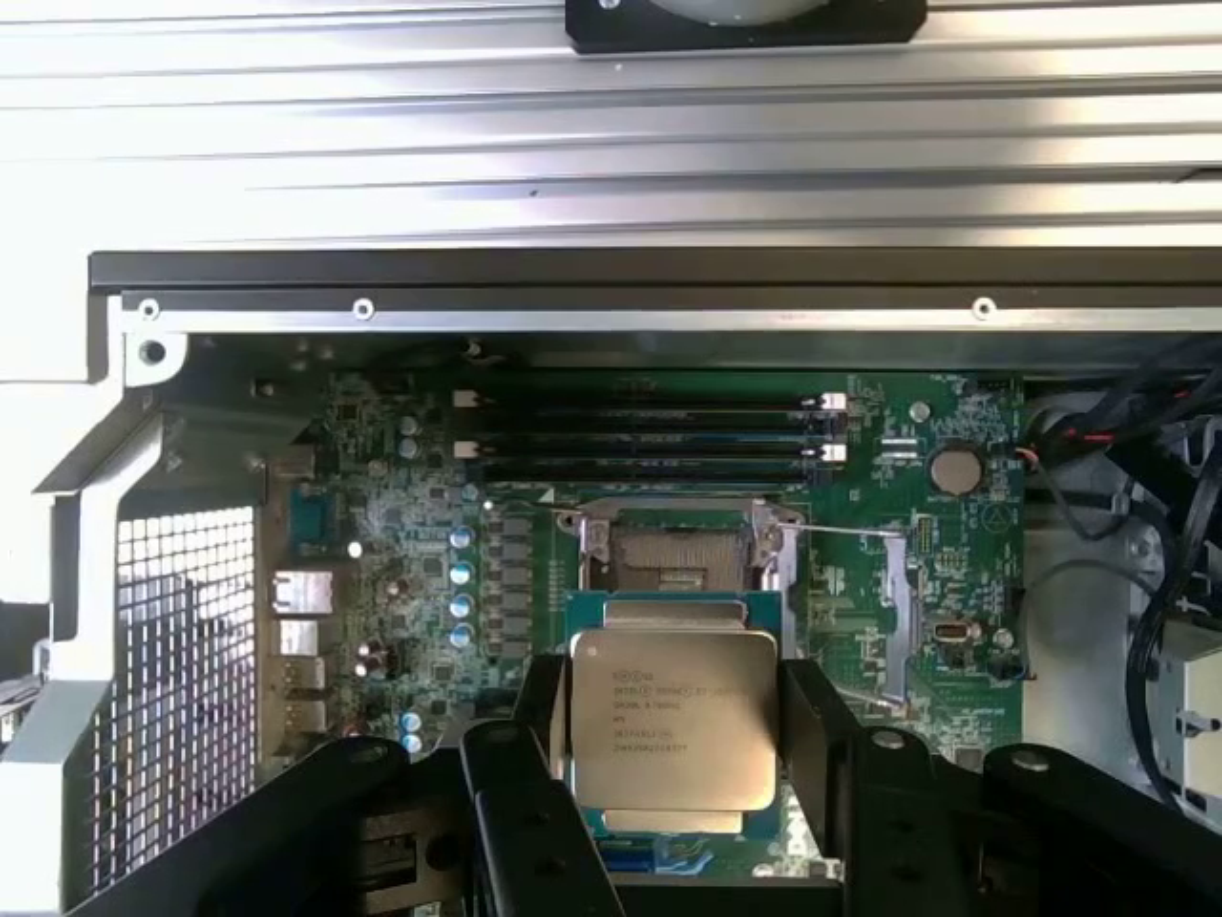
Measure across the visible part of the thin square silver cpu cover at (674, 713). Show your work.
True size ≈ 3.1 cm
Edges: (674, 633), (674, 810)
Size in pixels = 810 − 633 = 177 px
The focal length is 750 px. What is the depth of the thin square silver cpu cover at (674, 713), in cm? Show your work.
Distance = focal length × true size ÷ size in pixels = 750 × 3.1 ÷ 177 = 13.1 cm
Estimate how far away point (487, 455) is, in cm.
31.4
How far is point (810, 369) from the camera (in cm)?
31.2
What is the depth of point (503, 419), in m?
0.316
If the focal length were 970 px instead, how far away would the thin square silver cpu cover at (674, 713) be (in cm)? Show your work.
Distance = focal length × true size ÷ size in pixels = 970 × 3.1 ÷ 177 = 17.0 cm
